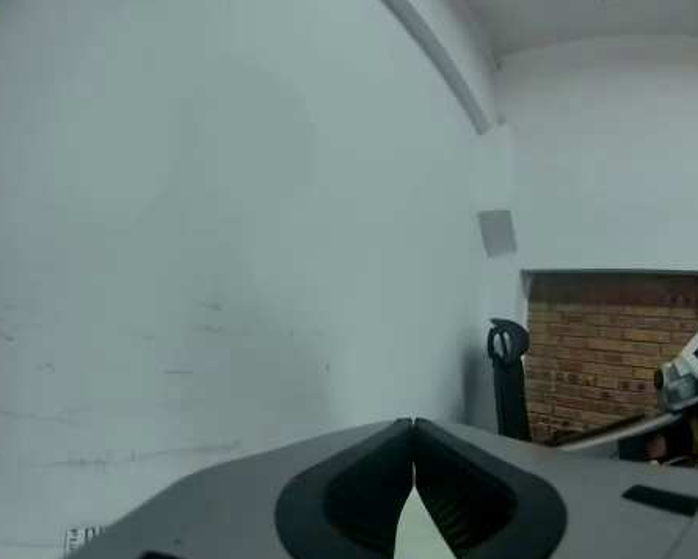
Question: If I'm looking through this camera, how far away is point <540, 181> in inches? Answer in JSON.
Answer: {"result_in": 35.0}

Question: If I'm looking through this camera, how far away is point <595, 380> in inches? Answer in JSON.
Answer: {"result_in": 25.9}

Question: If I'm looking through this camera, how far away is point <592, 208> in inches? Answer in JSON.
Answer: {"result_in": 27.6}

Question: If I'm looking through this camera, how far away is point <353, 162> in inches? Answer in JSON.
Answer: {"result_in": 19.9}

